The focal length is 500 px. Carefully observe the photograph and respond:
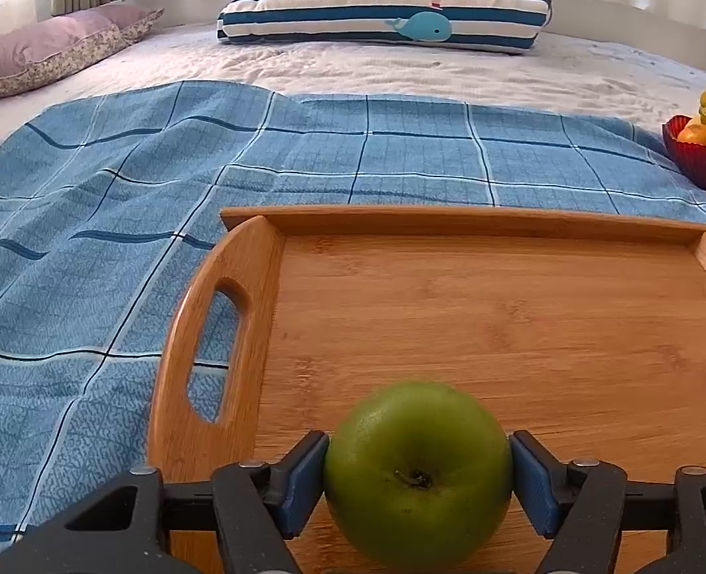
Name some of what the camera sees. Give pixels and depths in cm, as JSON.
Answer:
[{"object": "blue checked cloth", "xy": [59, 274], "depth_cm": 28.2}, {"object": "wooden tray", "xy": [489, 326], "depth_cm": 24.5}]

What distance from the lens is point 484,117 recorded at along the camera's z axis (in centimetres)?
50.5

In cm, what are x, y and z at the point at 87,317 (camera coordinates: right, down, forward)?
(-15.1, 1.5, 25.2)

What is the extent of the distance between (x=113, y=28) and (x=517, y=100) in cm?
113.9

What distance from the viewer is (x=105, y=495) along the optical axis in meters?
0.083

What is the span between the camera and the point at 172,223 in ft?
1.058

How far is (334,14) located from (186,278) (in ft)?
2.756

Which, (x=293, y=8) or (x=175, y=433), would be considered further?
(x=293, y=8)

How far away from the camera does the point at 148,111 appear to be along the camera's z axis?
48.5cm

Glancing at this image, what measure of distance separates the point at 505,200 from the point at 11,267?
0.377 metres

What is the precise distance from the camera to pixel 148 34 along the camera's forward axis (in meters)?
1.353

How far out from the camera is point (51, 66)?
2.984 feet

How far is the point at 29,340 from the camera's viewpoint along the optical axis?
0.247m

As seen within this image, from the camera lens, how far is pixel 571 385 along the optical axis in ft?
0.696

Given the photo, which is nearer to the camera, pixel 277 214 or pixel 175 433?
pixel 175 433

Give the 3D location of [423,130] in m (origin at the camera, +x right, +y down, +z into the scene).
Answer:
(0.066, -0.157, 0.475)

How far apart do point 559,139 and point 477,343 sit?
347mm

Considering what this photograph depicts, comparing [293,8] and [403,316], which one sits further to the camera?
[293,8]
